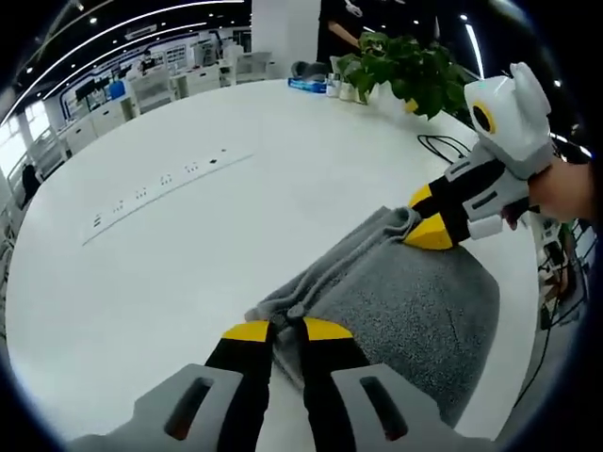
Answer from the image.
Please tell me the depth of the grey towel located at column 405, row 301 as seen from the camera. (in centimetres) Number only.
12.0

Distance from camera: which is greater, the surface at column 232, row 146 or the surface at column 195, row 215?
surface at column 232, row 146

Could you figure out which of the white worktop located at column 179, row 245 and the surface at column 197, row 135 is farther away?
surface at column 197, row 135

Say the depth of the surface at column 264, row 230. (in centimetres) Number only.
19.1

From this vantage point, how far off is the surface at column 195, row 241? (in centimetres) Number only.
17.7

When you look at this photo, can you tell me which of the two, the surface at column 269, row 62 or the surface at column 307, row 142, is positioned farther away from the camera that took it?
surface at column 269, row 62

